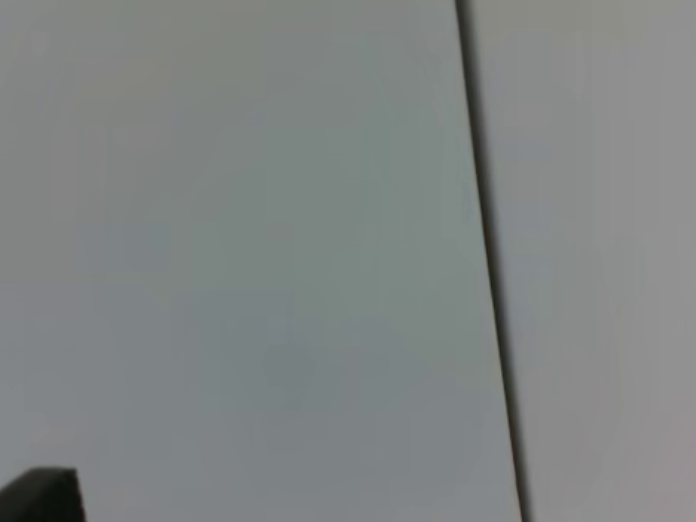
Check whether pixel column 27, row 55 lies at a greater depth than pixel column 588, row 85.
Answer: No.
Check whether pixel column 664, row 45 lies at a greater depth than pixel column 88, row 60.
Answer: Yes.
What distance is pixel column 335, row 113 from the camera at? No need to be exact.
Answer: About 233 millimeters.
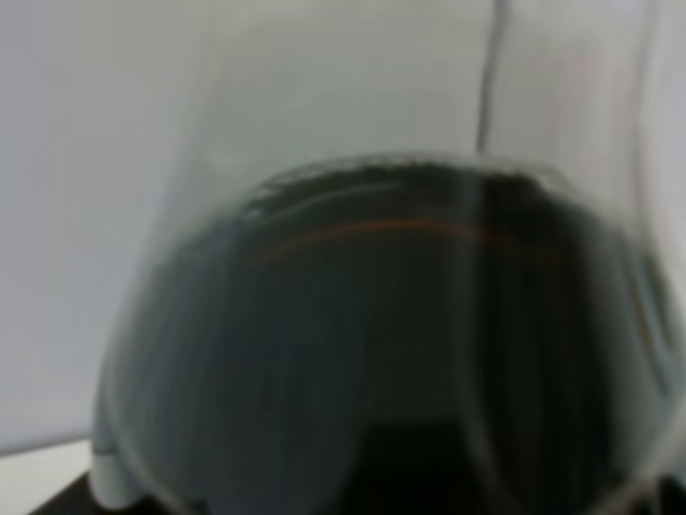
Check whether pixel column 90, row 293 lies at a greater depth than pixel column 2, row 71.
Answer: Yes.
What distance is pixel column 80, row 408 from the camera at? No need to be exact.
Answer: About 272 millimeters.
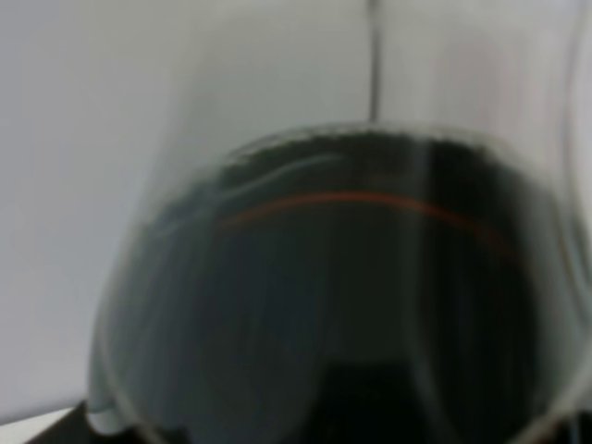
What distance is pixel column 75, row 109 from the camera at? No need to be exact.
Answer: About 259 millimeters.
